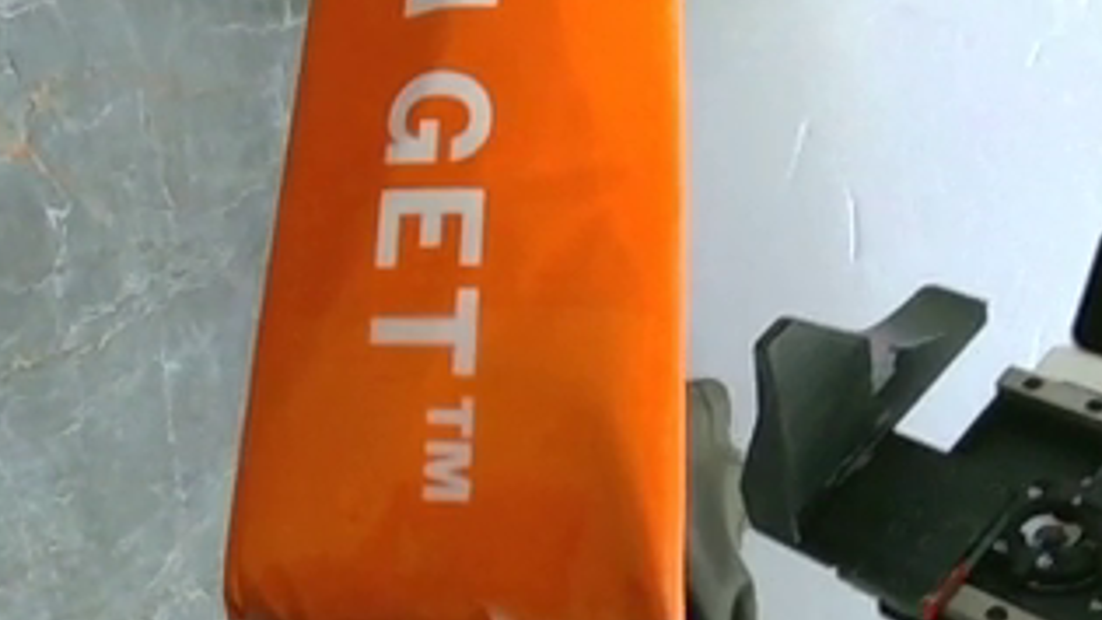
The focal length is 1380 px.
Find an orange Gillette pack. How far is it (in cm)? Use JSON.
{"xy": [467, 425], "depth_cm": 6.8}
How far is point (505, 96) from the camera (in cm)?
7.4
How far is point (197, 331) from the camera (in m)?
0.407
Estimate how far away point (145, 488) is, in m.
0.372
